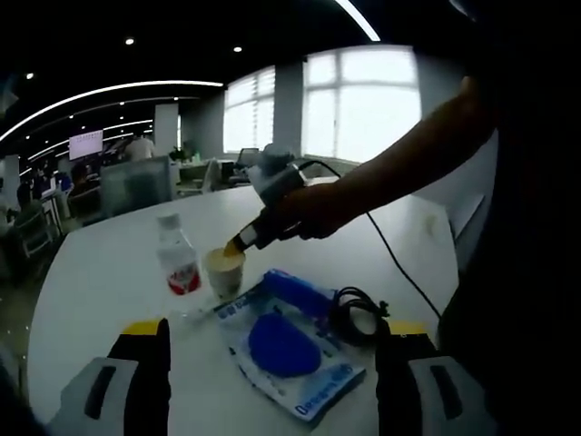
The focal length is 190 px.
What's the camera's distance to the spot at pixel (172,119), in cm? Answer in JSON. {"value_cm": 399}
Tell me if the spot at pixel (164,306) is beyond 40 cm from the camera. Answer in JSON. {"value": false}
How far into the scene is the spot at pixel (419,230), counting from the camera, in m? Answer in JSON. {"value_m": 0.56}
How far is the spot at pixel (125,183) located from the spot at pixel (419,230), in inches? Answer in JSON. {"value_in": 55}
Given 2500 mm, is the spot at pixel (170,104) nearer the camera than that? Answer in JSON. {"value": false}
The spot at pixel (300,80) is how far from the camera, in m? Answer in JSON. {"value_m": 2.29}
